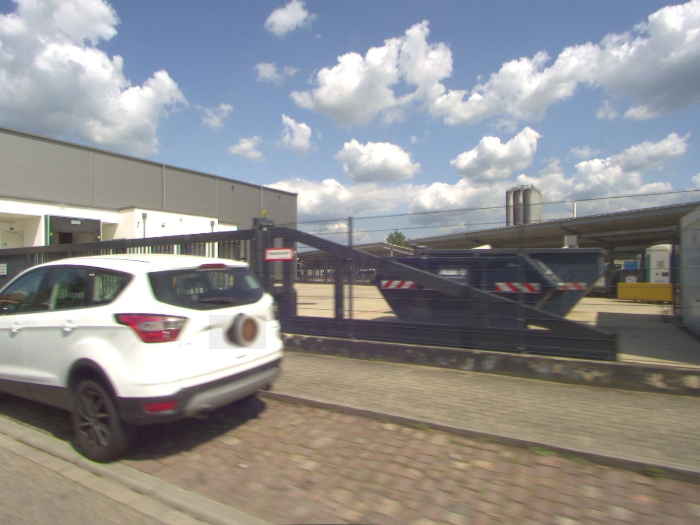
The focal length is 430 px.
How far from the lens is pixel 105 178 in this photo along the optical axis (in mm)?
32622

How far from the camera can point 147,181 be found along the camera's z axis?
117ft

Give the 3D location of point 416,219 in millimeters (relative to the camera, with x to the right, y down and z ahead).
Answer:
(951, -590, 6234)

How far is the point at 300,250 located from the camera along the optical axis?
7287 mm

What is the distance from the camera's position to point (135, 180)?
113 feet

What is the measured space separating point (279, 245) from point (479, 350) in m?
3.64

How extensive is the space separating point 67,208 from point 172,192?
35.5 feet

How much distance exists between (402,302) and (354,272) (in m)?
0.90

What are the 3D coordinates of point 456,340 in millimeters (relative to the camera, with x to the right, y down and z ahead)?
(1534, 1095, 6319)

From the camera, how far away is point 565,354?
5603mm

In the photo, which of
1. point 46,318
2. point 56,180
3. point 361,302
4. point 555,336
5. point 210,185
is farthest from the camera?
point 210,185

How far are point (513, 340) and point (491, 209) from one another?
1.72m

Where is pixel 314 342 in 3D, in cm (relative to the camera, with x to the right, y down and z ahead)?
(-59, 126, 702)

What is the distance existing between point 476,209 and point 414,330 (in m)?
1.91

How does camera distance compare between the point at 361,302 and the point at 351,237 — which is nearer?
the point at 351,237

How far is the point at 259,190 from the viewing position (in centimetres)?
4660

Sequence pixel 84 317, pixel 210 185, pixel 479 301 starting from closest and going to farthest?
pixel 84 317 < pixel 479 301 < pixel 210 185

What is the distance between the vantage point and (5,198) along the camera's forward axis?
24492mm

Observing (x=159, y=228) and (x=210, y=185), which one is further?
(x=210, y=185)

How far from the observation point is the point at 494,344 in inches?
237

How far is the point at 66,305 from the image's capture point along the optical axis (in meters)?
4.14

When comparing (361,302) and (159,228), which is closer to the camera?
(361,302)

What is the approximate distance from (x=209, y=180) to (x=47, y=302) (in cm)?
3931
